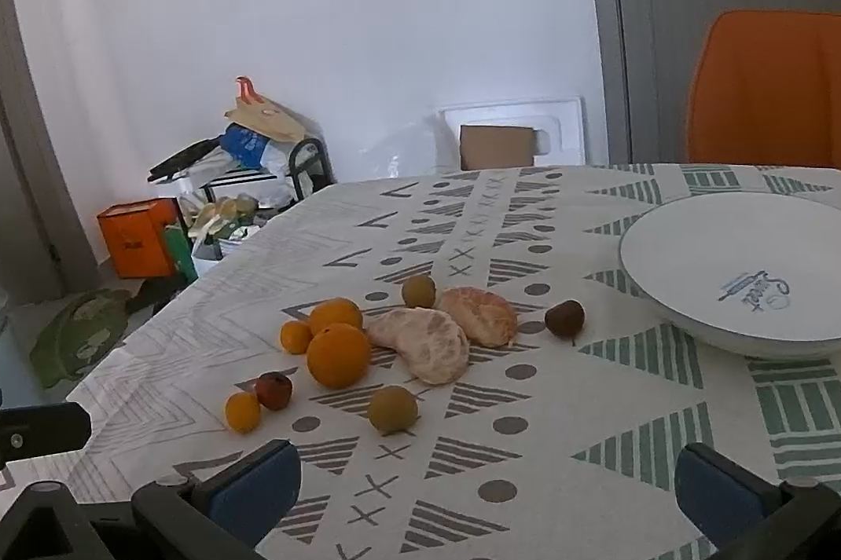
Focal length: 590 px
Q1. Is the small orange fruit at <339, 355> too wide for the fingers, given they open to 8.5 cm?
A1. No.

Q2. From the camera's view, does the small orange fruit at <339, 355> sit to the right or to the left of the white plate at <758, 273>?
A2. left

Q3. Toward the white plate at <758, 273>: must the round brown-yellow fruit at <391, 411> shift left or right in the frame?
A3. right

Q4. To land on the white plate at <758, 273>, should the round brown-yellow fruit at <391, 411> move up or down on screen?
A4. up

